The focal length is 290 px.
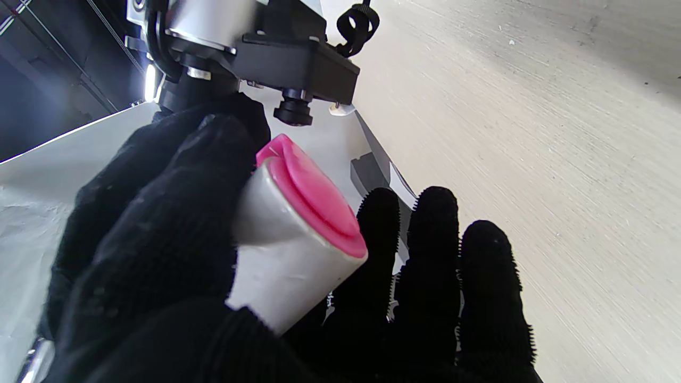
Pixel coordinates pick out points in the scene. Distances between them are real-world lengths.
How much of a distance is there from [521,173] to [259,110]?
0.803 ft

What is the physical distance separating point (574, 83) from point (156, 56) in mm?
250

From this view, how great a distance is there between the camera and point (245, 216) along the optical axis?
79 millimetres

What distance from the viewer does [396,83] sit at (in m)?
0.469

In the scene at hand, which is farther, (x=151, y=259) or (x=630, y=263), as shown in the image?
(x=630, y=263)

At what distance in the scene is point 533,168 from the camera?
0.256 meters

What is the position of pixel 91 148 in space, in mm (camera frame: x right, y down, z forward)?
(-752, -159, 895)

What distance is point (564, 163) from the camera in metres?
0.223

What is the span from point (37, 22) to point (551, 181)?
537.5 centimetres

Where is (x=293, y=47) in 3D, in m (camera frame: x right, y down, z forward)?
(-0.014, -0.056, 0.107)

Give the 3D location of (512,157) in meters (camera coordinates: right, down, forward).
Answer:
(0.172, -0.040, 0.277)

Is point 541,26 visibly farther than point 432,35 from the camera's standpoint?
No

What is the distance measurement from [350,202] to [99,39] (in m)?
5.890

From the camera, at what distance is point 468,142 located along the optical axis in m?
0.336

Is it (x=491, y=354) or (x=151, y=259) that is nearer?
(x=151, y=259)

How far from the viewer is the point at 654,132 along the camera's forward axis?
160 mm

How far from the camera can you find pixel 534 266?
0.304 m

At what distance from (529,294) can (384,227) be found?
12.19 inches

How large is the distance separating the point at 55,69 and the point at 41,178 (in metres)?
4.105

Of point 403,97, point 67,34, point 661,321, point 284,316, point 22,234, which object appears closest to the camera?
point 284,316

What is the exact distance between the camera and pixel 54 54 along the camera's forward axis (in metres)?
3.628

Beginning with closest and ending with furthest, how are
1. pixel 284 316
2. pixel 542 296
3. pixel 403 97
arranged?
pixel 284 316 < pixel 542 296 < pixel 403 97

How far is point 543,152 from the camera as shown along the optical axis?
0.785ft
